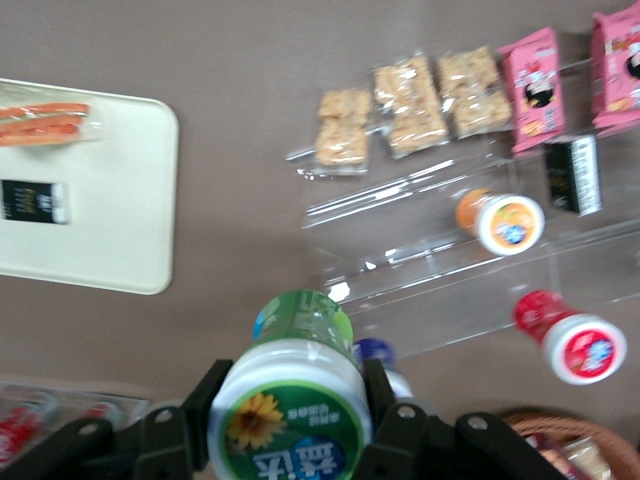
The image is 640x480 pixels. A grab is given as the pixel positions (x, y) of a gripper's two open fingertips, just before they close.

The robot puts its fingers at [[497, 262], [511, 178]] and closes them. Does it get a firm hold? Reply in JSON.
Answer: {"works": true}

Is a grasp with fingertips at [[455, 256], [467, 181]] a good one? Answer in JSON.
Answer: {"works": false, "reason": "slips"}

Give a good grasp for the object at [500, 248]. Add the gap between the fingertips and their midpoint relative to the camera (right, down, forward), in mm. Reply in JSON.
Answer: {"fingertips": [[481, 256], [515, 184]], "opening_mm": 78, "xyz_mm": [172, -19, 380]}

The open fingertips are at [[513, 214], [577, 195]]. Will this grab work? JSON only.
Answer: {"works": false, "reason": "finger_hits_object"}

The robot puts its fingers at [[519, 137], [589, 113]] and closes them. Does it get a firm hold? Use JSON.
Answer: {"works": false, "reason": "slips"}

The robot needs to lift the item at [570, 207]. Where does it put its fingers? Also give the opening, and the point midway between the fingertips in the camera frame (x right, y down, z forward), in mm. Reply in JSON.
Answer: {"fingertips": [[533, 185], [601, 160]], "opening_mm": 71, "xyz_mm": [251, -70, 395]}

